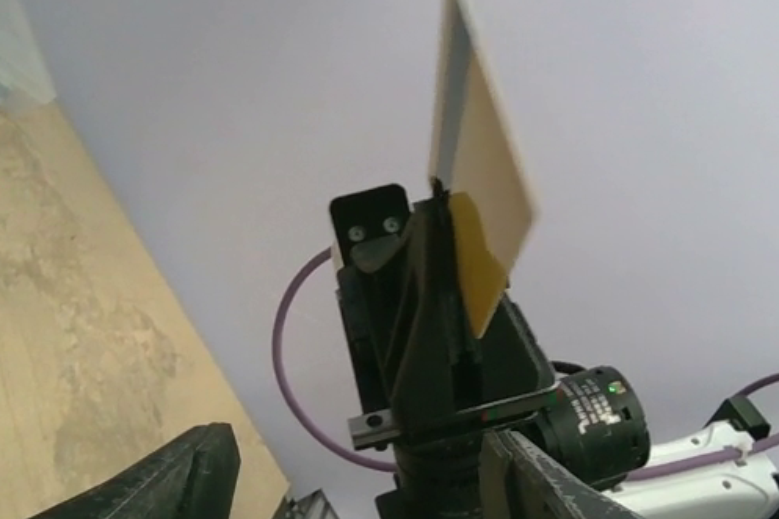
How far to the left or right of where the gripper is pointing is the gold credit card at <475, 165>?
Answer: Right 2.7 cm
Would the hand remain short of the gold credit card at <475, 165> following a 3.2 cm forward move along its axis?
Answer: Yes
